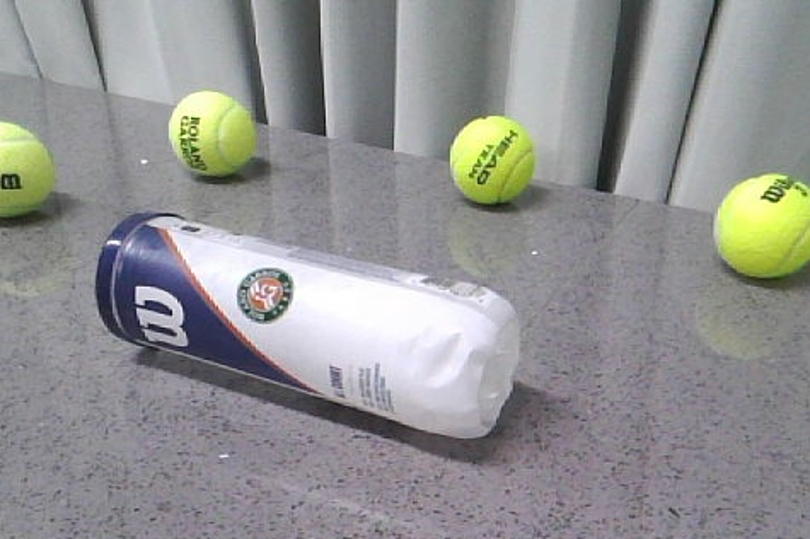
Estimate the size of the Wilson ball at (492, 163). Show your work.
Actual span: about 6.4 cm
Endpoints: (492, 116), (492, 203)
Span in the image = 203 - 116 = 87 px
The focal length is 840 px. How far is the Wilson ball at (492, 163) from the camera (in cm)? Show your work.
Distance = focal length * actual span / span in the image = 840 * 6.4 / 87 = 61.8 cm
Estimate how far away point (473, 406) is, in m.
0.383
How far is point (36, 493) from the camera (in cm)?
38.1
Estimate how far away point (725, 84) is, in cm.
61.7
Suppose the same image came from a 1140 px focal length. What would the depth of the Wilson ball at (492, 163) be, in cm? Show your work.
Distance = focal length * actual span / span in the image = 1140 * 6.4 / 87 = 83.9 cm
